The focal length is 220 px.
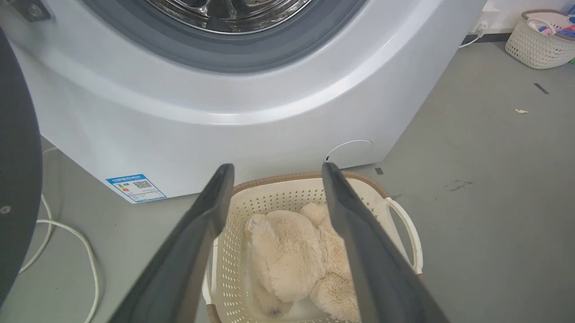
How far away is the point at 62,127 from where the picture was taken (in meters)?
0.29

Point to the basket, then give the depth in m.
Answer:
[287,190], 0.414 m

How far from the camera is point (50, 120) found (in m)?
0.28

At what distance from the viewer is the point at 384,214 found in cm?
37.0

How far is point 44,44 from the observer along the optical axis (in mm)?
219

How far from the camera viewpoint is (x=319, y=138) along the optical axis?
0.42 metres

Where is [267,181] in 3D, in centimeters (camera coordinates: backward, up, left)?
(-38.5, -4.3, 3.1)

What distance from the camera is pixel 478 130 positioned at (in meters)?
0.66

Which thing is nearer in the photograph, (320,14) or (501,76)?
(320,14)

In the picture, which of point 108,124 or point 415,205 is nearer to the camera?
point 108,124

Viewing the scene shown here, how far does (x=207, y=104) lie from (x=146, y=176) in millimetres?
204

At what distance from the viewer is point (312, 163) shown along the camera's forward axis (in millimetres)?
492

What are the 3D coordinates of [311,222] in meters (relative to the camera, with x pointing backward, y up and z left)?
(-0.400, -0.121, -0.050)

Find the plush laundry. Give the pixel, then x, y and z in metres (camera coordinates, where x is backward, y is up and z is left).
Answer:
(292,256), at (-0.329, -0.150, -0.011)

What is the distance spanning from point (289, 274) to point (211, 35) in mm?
374

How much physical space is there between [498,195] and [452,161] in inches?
5.24

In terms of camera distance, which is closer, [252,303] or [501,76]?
[252,303]

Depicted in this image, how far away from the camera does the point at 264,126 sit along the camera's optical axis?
36.2 cm

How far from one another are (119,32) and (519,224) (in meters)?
0.84
